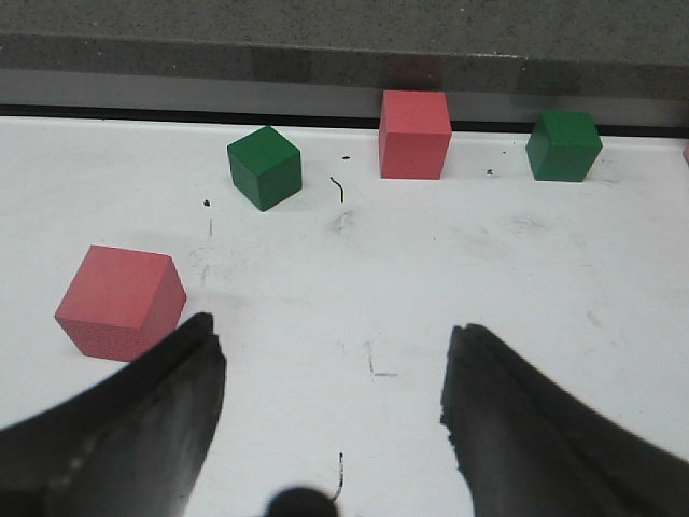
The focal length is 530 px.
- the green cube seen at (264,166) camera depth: 452 millimetres
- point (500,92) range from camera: 524 millimetres
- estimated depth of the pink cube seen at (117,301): 354 millimetres
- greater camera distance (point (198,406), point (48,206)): point (48,206)
